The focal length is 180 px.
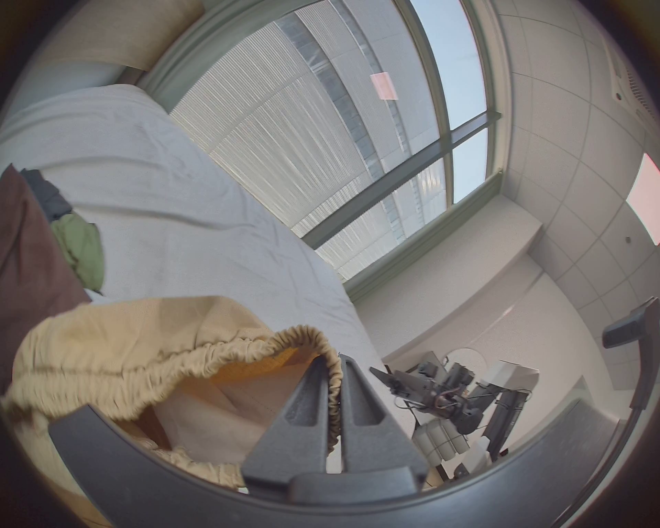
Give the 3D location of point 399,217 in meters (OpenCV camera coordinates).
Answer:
(0.709, -0.479, 1.701)

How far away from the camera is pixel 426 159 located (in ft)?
4.21

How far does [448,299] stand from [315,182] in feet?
5.87

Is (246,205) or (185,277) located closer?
(185,277)

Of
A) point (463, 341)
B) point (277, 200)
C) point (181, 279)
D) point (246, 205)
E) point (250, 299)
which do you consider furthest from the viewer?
point (463, 341)

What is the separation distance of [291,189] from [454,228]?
199.9 centimetres

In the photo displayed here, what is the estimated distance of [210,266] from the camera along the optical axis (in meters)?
0.38

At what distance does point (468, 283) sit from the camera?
167.4 centimetres

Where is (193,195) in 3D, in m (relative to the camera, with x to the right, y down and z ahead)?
(-0.424, -0.214, 0.449)

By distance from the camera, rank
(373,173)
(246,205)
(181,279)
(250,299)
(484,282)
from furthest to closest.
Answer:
(484,282) > (373,173) > (246,205) > (250,299) > (181,279)

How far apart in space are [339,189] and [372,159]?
0.36 metres

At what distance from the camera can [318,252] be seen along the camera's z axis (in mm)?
1595

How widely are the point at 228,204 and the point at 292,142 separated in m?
0.64

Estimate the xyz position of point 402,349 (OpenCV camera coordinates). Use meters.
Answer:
(0.840, 0.992, 1.868)

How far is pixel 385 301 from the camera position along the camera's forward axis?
6.656 feet

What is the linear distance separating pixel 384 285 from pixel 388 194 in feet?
3.71

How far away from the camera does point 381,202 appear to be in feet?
4.91

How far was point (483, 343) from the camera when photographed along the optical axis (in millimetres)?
1793

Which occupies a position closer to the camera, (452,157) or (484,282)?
(452,157)

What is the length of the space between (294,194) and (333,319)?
2.927ft

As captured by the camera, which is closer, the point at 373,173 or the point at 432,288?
the point at 373,173

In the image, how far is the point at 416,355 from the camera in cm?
214.4

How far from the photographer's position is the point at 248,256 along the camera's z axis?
1.803 feet
